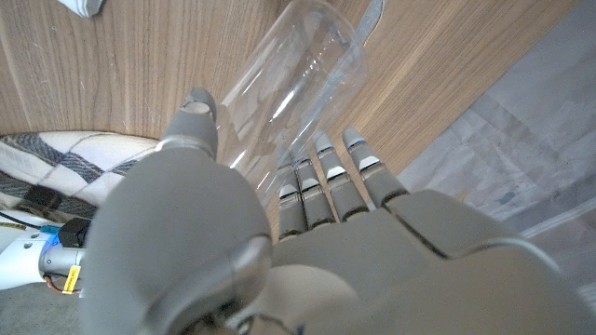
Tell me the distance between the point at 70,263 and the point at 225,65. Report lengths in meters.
0.313
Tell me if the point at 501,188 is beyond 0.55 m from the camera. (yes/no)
no
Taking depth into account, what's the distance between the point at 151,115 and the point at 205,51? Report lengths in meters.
0.121
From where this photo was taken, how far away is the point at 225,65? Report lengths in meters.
0.269
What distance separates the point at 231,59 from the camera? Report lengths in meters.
0.265
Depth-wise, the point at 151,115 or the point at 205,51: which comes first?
point at 205,51
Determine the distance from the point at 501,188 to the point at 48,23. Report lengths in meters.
0.596
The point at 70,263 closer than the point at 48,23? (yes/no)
no
